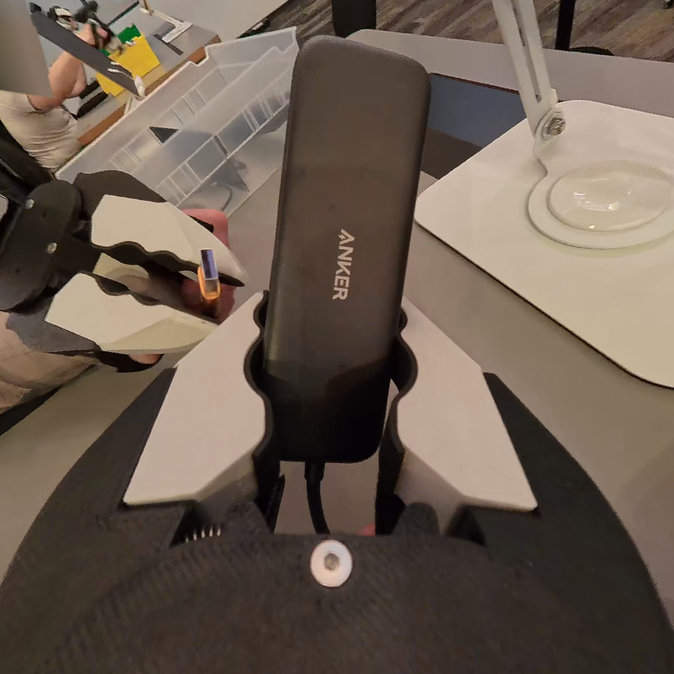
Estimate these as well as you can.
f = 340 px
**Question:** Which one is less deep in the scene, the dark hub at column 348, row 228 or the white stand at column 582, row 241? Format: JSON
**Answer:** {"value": "dark hub"}

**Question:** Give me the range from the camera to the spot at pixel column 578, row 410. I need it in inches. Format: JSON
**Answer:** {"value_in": 6.9}

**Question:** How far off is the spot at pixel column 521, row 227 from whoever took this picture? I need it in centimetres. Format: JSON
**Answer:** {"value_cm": 23.8}

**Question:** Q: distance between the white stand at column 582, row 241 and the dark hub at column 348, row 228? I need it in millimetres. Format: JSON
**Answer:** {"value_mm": 189}

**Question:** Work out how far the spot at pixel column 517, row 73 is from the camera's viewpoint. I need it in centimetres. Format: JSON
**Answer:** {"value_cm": 21.4}

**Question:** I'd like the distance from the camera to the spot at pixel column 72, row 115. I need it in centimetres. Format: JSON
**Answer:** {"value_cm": 170.1}

